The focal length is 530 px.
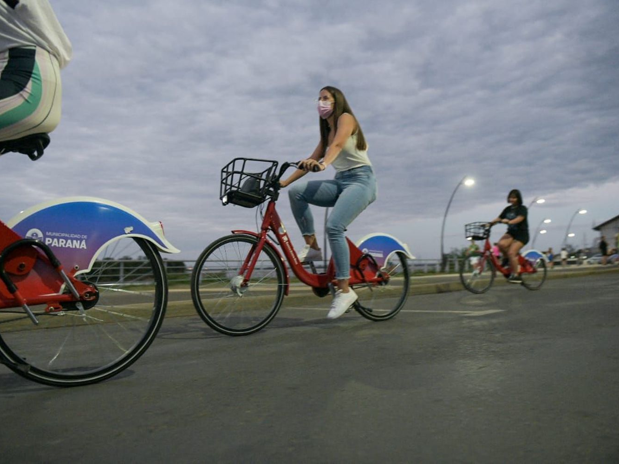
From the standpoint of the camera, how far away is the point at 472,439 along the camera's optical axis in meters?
1.89

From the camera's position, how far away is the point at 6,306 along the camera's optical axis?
2.54 m

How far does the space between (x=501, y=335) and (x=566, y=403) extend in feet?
6.52

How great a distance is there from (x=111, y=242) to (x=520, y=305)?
5.67m

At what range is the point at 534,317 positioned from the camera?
17.9ft

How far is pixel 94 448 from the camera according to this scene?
184 cm

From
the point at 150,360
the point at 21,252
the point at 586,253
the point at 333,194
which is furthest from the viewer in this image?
the point at 586,253

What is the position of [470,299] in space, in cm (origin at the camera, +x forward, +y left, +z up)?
(813, -244, -103)

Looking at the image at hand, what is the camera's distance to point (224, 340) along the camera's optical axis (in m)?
4.18

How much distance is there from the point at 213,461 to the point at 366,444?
53 cm

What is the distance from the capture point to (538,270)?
11.3m

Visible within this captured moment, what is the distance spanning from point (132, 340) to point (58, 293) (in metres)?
0.51

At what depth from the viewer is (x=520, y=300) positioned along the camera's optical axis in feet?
25.6

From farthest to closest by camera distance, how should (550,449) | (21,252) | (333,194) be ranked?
1. (333,194)
2. (21,252)
3. (550,449)

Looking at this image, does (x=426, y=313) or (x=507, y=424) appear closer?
(x=507, y=424)

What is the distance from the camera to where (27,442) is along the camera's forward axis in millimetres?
1902

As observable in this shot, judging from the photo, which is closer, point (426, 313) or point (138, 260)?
point (138, 260)

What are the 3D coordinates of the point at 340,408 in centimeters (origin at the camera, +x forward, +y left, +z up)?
(229, -13, -76)

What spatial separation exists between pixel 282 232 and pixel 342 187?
77 centimetres

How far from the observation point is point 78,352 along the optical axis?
124 inches

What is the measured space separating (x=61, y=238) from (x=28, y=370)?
678mm

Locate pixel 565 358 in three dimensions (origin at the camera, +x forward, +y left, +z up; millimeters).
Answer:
(3322, -1580, -780)

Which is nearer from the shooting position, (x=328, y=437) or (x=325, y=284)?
(x=328, y=437)
